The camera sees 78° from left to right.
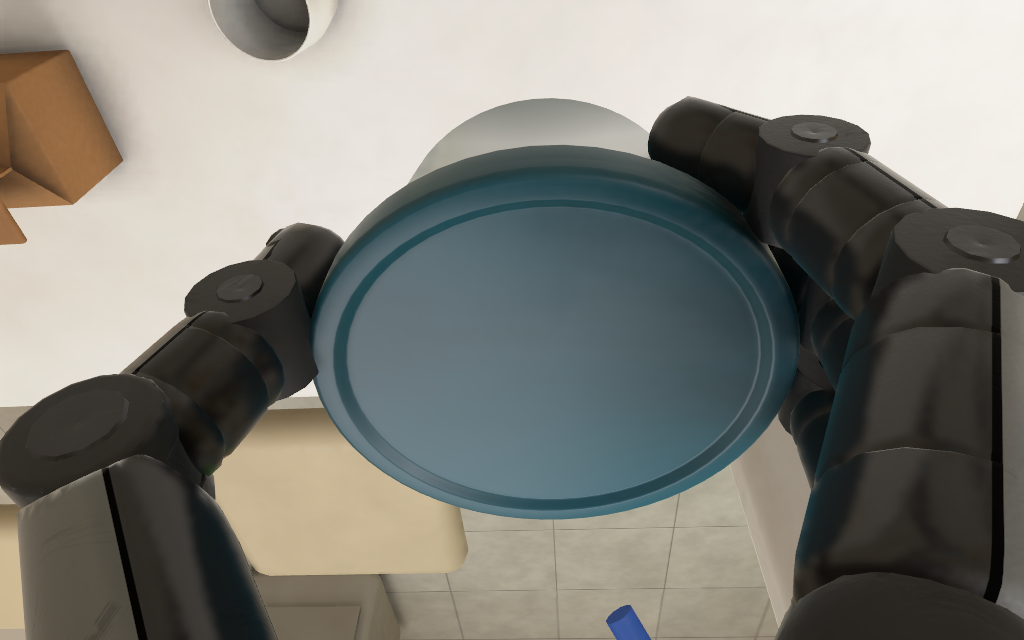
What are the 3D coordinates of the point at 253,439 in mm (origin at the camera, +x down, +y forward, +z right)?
(224, 1185, -484)

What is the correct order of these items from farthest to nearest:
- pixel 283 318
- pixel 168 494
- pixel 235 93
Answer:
1. pixel 235 93
2. pixel 283 318
3. pixel 168 494

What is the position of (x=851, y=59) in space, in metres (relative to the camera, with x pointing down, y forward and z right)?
(-0.208, 0.504, 0.271)

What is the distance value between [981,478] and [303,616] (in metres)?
2.745

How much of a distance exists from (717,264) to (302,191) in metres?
0.547

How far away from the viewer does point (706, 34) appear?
495 millimetres

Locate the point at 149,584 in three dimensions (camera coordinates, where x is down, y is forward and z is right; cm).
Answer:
(2.8, 6.7, -3.9)

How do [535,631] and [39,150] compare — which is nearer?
[39,150]

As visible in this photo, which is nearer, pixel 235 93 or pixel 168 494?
pixel 168 494

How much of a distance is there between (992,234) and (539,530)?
2.459 m

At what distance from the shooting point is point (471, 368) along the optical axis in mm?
124

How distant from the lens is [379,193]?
1.934 feet

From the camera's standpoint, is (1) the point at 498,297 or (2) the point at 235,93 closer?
(1) the point at 498,297

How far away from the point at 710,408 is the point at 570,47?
442 millimetres

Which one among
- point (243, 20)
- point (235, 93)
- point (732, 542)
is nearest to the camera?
point (243, 20)

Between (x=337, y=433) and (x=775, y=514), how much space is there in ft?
3.053

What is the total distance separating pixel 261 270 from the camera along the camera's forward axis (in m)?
0.117

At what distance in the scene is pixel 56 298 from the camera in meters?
0.678

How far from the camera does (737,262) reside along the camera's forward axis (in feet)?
0.341

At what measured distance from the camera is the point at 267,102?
0.537m

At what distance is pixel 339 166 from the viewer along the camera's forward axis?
0.573 metres

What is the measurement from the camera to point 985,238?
71mm

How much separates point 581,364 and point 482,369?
1.9cm
